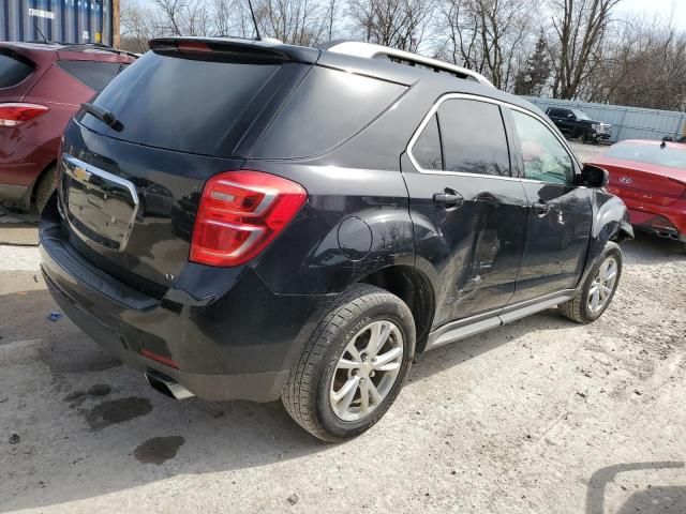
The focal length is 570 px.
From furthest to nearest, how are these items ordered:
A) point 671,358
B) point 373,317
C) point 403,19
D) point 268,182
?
1. point 403,19
2. point 671,358
3. point 373,317
4. point 268,182

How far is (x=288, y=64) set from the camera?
239 cm

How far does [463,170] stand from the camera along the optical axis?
3033mm

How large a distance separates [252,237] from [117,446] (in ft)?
4.08

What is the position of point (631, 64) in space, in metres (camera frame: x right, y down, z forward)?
(23.13, -15.40, 45.34)

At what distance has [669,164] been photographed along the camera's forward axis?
25.1 feet

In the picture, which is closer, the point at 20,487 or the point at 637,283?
the point at 20,487

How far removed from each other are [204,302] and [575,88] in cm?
5063

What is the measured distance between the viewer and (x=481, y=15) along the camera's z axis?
46219mm

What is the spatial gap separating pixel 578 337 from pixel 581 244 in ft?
2.62

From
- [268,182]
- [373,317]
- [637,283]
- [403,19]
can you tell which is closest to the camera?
[268,182]

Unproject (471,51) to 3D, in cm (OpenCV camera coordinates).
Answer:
(1105, -1771, 4888)

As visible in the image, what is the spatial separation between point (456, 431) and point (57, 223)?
7.81 feet

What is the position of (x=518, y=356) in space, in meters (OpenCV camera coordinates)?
(1.24, 0.70, 4.02)

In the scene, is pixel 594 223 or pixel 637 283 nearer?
pixel 594 223

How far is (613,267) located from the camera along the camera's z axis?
4.88 metres

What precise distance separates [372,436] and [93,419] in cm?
137

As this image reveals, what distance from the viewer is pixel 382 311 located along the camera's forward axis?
2.61 meters

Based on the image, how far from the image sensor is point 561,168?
13.0 feet

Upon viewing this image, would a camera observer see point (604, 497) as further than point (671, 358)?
No

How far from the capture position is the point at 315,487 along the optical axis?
2455mm

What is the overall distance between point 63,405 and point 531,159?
3045mm

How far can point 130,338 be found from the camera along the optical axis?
2.33 meters
